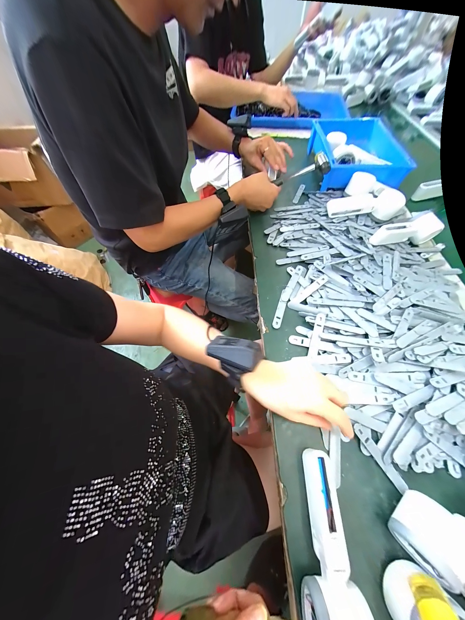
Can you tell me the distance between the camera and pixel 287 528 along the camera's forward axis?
24.3cm

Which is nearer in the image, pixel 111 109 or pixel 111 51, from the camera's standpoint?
pixel 111 51

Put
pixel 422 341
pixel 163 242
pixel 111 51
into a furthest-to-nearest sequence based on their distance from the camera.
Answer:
pixel 163 242
pixel 422 341
pixel 111 51

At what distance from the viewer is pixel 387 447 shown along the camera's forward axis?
0.271m

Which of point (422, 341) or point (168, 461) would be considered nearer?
point (168, 461)

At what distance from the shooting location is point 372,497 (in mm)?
255

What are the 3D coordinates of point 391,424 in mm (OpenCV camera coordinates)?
(231, 166, 284)

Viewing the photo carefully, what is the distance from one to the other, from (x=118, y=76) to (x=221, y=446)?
609mm

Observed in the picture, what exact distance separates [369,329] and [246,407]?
2.587 ft

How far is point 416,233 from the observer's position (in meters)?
0.439

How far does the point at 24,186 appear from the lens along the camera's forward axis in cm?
116.2

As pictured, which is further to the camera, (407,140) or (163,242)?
(407,140)

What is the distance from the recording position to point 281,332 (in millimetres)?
365

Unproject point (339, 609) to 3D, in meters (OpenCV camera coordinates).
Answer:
(0.100, 0.279, 0.182)

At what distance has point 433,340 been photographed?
0.331m

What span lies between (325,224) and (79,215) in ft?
5.175

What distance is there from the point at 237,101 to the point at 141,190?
76.6 centimetres

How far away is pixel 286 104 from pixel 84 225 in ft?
4.714

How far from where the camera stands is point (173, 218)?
41.7 cm

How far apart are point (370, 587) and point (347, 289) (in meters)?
0.396

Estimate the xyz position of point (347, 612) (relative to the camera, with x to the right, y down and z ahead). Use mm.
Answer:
(106, 278, 180)

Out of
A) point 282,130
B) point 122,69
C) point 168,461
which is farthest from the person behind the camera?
point 282,130

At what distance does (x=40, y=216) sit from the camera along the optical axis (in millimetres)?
1295
